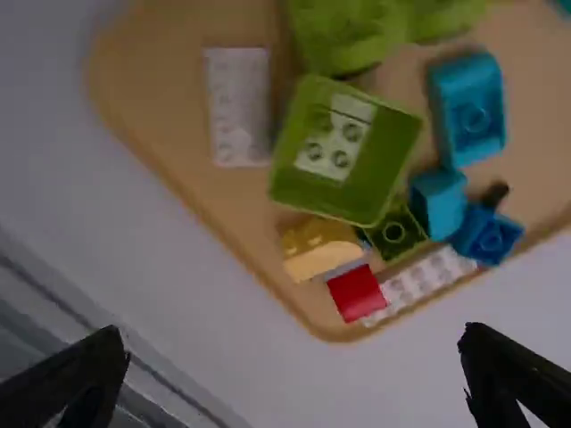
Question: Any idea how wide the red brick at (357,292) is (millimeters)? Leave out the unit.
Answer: 34

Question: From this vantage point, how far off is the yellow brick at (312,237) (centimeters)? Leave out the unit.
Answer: 21.5

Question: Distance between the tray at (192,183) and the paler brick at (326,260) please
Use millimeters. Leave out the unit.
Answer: 96

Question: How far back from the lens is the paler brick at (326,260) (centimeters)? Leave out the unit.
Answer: 21.7

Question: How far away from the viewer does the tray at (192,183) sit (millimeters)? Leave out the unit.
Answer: 216

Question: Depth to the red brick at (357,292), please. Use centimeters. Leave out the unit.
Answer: 23.9

